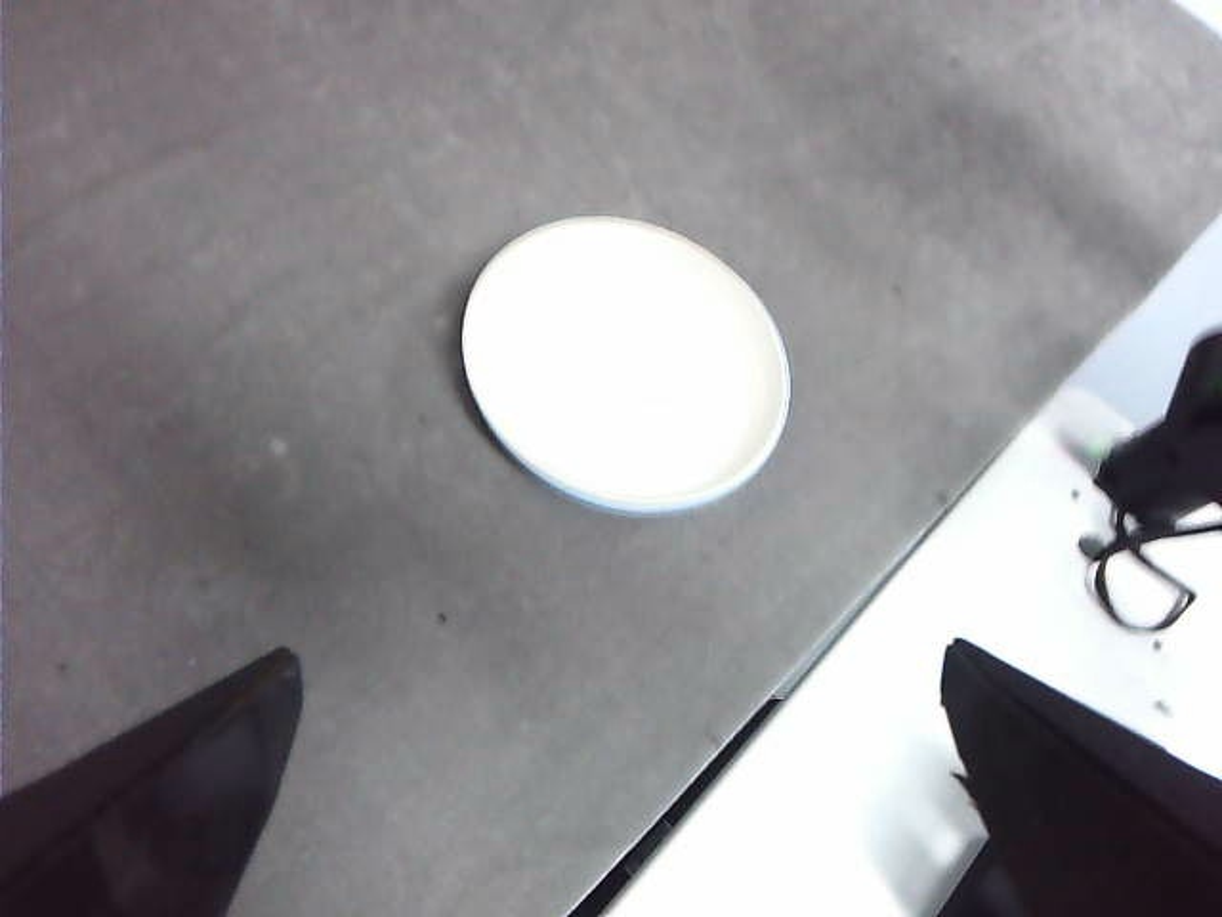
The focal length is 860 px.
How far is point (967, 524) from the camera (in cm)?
55.8
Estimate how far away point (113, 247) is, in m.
0.530
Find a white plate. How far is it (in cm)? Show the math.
Pixel: (625, 362)
Opposite edges: (473, 289), (775, 440)
Span in the image = sqrt((775 - 473)**2 + (440 - 289)**2) = 338 px
Physical span ~ 20.7 cm
Depth = focal length * physical span / span in the image = 860 * 20.7 / 338 = 52.7 cm
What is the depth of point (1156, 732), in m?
0.518
